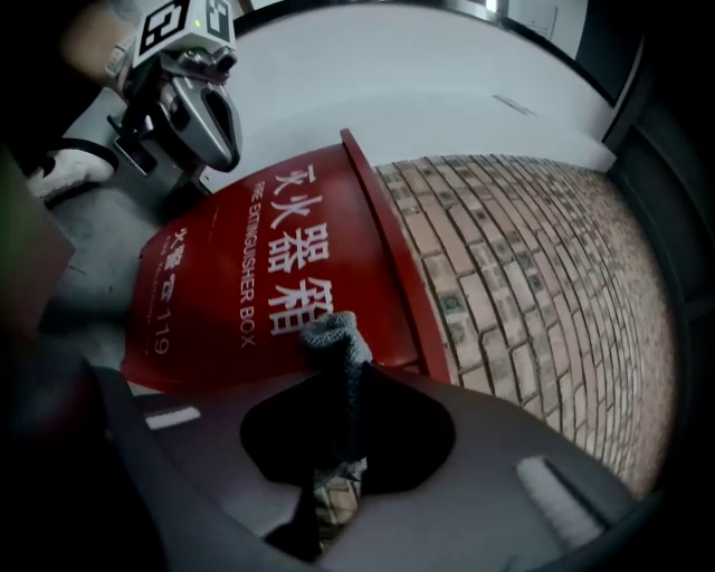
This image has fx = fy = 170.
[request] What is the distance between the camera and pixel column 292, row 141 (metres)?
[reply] 0.370 m
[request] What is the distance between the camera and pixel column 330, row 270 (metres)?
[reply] 0.148 m
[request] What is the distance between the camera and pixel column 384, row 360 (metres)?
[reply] 0.117 m
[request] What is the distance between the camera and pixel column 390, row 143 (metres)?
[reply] 0.430 m
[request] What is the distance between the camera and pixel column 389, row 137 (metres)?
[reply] 0.416 m
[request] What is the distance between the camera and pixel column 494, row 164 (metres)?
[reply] 0.428 m
